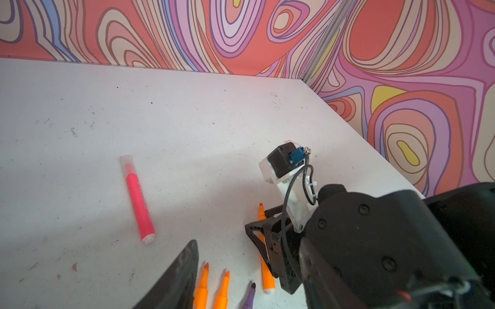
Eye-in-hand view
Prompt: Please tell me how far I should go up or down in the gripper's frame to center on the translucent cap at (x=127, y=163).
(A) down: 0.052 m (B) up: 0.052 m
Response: A

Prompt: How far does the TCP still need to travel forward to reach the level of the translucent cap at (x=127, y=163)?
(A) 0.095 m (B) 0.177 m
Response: B

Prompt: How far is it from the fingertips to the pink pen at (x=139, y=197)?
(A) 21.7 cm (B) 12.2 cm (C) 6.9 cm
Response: A

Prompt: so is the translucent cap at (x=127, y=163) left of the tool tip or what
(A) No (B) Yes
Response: B

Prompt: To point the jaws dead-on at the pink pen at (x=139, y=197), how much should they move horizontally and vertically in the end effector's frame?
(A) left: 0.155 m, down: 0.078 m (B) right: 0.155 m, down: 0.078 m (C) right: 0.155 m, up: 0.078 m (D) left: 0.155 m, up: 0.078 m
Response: A

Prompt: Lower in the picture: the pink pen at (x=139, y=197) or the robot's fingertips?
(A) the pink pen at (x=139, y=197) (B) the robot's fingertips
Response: B

